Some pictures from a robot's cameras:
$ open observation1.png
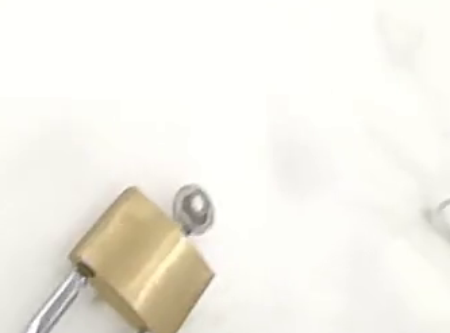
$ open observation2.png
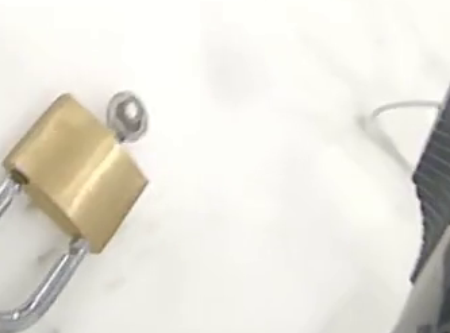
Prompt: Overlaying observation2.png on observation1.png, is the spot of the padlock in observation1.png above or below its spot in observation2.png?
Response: Below.

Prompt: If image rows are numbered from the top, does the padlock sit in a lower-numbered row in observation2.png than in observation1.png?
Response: Yes.

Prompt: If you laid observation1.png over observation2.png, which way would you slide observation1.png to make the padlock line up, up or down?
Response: Up.

